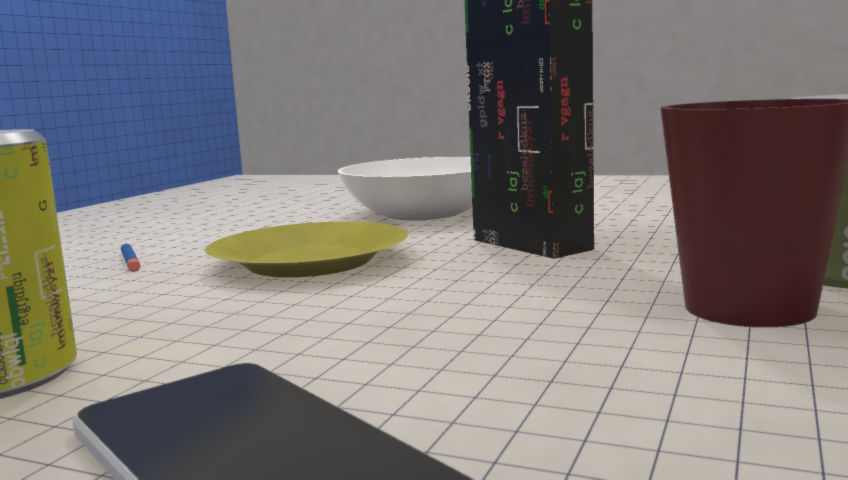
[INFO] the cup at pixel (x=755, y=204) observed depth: 35.5 centimetres
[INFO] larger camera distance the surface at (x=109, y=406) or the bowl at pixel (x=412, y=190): the bowl at pixel (x=412, y=190)
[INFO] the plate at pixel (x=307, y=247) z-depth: 59.3 centimetres
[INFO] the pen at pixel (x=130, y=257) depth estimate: 56.8 centimetres
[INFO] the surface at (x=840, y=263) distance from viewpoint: 42.4 centimetres
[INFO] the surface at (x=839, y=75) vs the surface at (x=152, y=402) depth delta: 258.1 centimetres
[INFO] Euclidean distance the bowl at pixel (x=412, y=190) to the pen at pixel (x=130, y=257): 23.0 centimetres
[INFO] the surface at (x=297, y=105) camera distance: 430.4 centimetres
